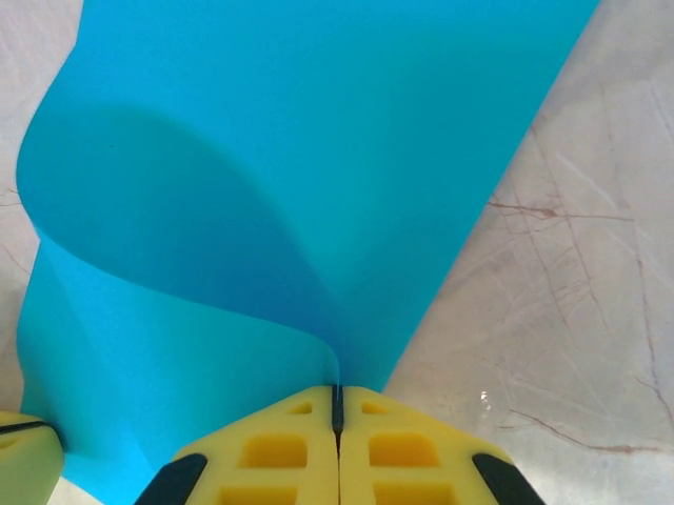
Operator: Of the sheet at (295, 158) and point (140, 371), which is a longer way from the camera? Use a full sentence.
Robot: Between the sheet at (295, 158) and point (140, 371), the one lying at greater depth is point (140, 371).
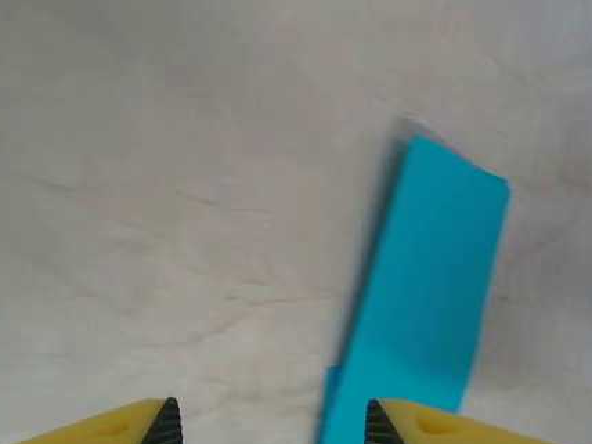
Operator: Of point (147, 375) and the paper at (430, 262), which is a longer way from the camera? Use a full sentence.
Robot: Between point (147, 375) and the paper at (430, 262), the one lying at greater depth is the paper at (430, 262).
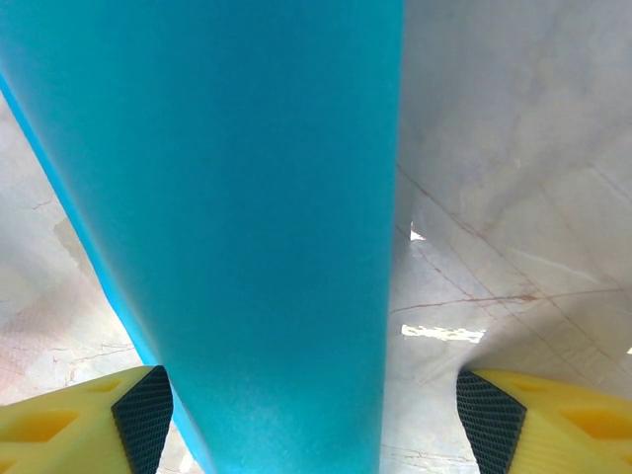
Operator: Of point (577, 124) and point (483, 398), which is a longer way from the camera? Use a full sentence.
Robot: Between point (577, 124) and point (483, 398), the one lying at greater depth is point (483, 398).
